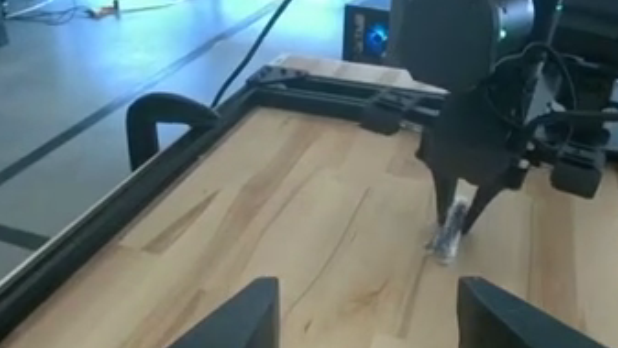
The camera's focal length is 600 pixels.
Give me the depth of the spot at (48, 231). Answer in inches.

78.2 in

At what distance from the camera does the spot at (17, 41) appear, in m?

3.670 m

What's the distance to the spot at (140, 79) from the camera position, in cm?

314.4 cm

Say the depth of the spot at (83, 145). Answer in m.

2.512 m

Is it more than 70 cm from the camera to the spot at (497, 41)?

no

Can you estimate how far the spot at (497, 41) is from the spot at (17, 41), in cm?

389.9 cm

